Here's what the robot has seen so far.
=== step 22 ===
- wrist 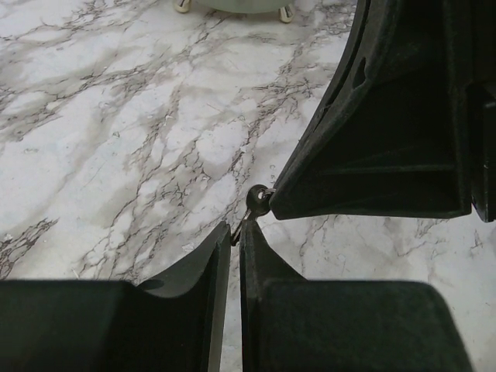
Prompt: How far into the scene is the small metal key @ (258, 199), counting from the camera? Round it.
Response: 15 centimeters.

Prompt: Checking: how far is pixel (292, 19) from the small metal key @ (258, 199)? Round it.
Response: 42 centimeters.

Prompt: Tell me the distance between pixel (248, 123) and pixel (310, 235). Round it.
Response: 14 centimeters.

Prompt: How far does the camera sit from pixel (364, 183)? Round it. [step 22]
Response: 13 centimeters.

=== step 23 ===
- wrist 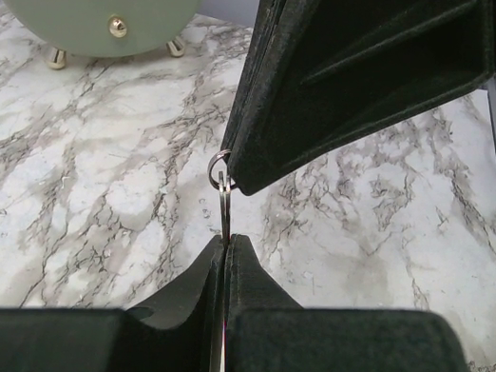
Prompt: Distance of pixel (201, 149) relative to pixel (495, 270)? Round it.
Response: 29 centimeters.

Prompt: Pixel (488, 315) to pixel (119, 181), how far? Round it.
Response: 33 centimeters.

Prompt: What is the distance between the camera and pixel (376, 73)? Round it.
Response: 11 centimeters.

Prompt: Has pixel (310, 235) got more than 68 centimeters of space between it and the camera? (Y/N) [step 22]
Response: N.

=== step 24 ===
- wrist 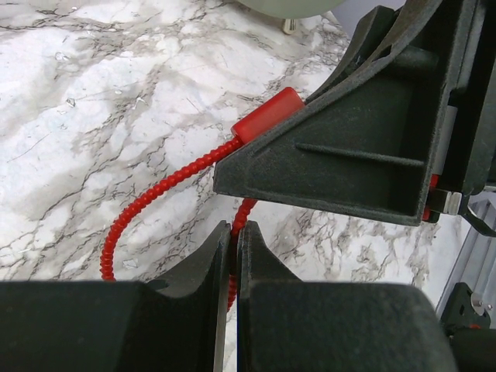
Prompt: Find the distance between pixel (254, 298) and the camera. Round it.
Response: 3 centimeters.

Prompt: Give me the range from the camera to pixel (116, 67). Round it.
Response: 29 centimeters.

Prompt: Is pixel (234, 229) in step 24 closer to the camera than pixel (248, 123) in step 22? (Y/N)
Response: Y.

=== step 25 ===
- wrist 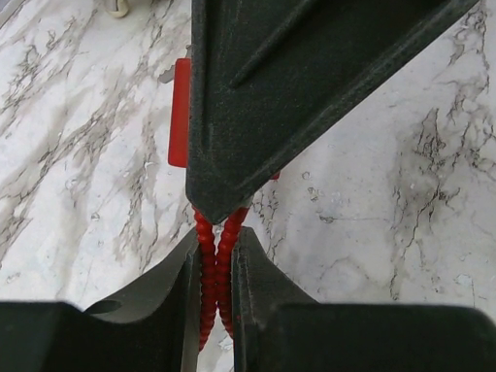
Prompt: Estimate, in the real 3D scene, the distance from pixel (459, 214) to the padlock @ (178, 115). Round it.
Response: 20 centimeters.

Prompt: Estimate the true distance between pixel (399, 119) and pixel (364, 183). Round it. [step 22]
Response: 3 centimeters.

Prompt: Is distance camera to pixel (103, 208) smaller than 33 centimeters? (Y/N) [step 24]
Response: Y.

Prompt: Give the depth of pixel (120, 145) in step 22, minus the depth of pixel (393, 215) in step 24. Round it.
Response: 19 centimeters.

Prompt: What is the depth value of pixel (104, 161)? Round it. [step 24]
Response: 25 centimeters.

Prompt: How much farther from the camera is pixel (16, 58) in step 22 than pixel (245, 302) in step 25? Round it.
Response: 27 centimeters.

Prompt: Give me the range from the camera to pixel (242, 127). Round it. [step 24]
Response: 13 centimeters.

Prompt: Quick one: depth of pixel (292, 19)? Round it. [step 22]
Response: 46 centimeters.

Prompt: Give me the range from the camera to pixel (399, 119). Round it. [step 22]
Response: 10 centimeters.

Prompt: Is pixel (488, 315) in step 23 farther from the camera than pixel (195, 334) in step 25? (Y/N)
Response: Y.

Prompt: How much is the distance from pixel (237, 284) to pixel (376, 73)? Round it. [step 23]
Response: 7 centimeters.

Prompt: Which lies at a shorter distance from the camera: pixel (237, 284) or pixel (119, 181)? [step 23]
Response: Pixel (237, 284).

